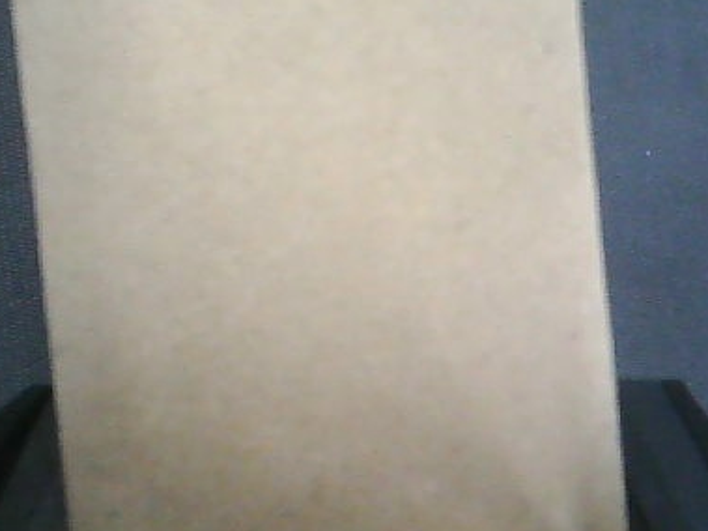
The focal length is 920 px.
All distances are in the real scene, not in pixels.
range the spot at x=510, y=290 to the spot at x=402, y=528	1 inch
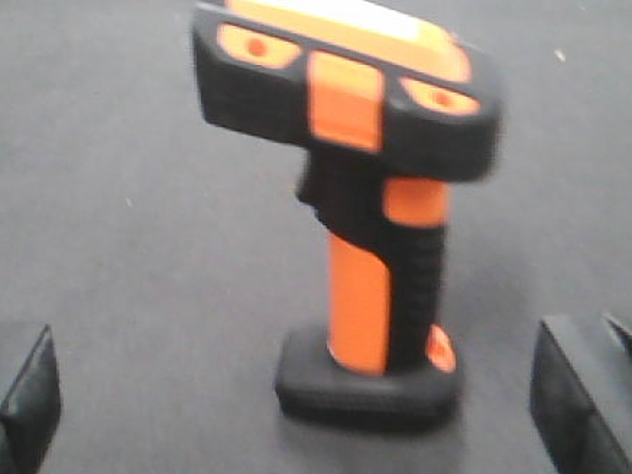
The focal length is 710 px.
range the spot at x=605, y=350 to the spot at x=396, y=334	8 inches
